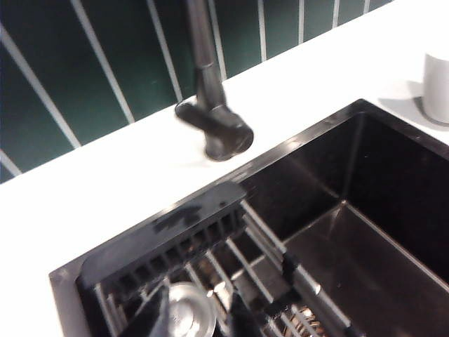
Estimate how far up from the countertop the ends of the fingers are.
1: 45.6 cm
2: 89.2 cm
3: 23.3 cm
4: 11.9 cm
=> 3
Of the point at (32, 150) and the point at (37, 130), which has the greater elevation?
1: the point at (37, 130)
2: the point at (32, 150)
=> 1
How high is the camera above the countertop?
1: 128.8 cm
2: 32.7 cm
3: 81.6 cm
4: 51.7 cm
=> 2
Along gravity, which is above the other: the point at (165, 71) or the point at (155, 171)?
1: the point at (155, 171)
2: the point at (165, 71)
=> 2
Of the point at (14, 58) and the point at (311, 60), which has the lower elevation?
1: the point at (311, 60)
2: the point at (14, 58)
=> 1
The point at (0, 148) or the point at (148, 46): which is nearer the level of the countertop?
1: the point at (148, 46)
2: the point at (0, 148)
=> 2
